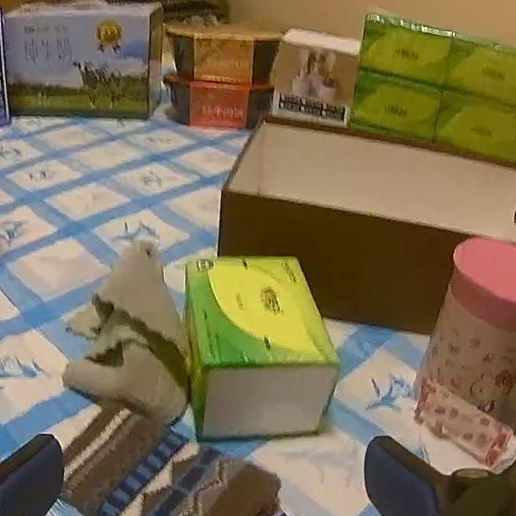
The green tissue box at (x=391, y=104) is the target; the vertical direction the pink-lidded cylindrical container at (x=503, y=290) needs to travel in the image is up.
Pushing the pink-lidded cylindrical container at (x=503, y=290) to the green tissue box at (x=391, y=104) moves it, in depth from the camera, farther
direction to move the green tissue pack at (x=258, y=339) to reach the pink-lidded cylindrical container at (x=503, y=290), left or right: right
Taking the green tissue pack as reference, the green tissue box at (x=391, y=104) appears on the right side in the photo.
Camera depth of the green tissue box at (x=391, y=104) relative to the green tissue pack: farther.
Vertical direction in the photo, the green tissue pack to the green tissue box at (x=391, y=104): up.
